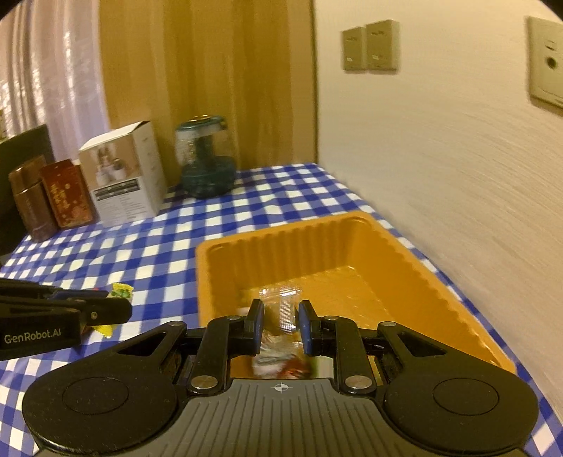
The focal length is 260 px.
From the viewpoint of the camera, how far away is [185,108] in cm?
52.6

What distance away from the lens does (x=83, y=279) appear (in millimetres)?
350

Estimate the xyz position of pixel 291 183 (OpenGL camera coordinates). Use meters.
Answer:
(0.027, 0.129, -0.572)

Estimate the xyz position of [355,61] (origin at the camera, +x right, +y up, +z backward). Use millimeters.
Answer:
(140, 331, -386)

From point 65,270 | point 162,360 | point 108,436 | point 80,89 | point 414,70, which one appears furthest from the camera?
point 80,89

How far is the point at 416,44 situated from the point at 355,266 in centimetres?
32.2

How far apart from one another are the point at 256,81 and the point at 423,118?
40.6cm

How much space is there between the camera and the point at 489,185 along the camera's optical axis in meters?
0.213

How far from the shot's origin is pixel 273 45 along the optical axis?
49.2cm

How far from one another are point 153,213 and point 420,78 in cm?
52.5

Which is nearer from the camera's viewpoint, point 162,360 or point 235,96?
point 162,360

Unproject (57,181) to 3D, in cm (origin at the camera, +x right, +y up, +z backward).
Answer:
(-49.5, 13.5, -42.2)

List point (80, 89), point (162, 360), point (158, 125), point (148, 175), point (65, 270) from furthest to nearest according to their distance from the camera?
1. point (80, 89)
2. point (158, 125)
3. point (148, 175)
4. point (65, 270)
5. point (162, 360)

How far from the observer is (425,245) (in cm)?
34.6

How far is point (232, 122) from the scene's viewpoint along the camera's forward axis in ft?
1.890

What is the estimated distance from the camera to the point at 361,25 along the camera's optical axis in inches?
12.92

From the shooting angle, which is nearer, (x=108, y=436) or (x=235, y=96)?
(x=108, y=436)

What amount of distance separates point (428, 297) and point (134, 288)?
365mm

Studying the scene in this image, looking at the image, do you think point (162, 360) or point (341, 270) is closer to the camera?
point (162, 360)

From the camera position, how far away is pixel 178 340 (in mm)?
77

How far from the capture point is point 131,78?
1.457ft

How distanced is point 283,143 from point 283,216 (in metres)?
0.274

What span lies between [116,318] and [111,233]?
0.392 metres
